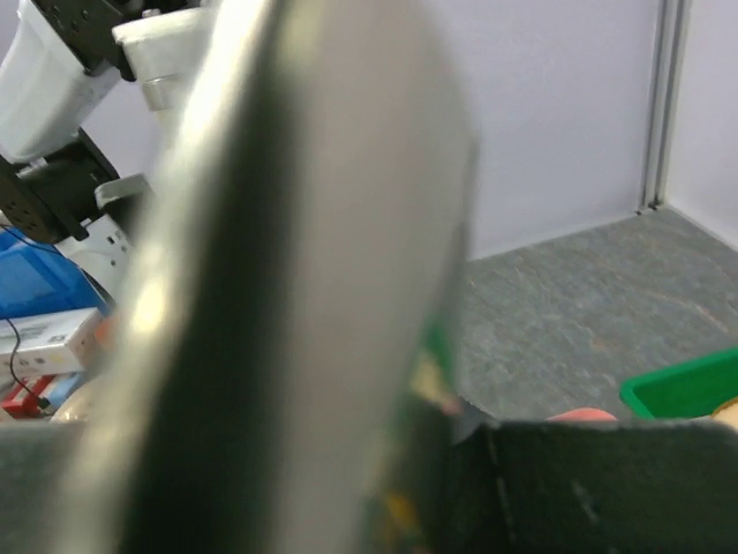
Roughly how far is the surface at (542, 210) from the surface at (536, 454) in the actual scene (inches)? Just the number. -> 35.1
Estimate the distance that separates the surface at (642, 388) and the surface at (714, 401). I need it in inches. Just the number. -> 3.5
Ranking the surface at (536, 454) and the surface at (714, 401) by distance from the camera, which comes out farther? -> surface at (714, 401)
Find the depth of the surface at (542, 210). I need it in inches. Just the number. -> 33.5
